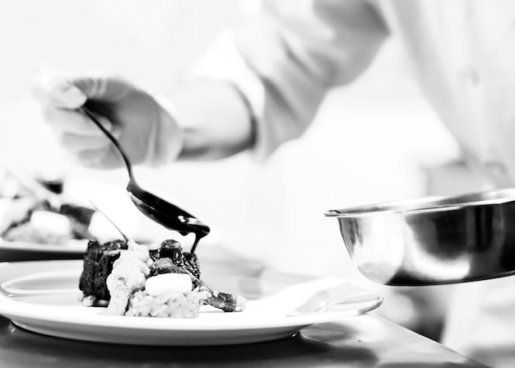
### Distance of the plated food at (148, 281) from the lens? Measure in centimeters.
58.0 cm

### Distance of point (505, 208) from the lens? Measure in centimeters.
54.8 cm

### Distance of the spoon handle from the lens? Measure in centimeters.
71.6 cm

### Distance of the dark meat piece at (99, 267) from the lens? Measure in centimeters.
62.9 cm

### Distance of point (489, 220) from the lens? Measure in centimeters.
54.7 cm

### Distance of the metal spoon from the lens? Measure in centimeters.
69.7 cm

### How far is the metal spoon at (155, 202) away from point (415, 237)? Measure in centimeters.
22.3 cm

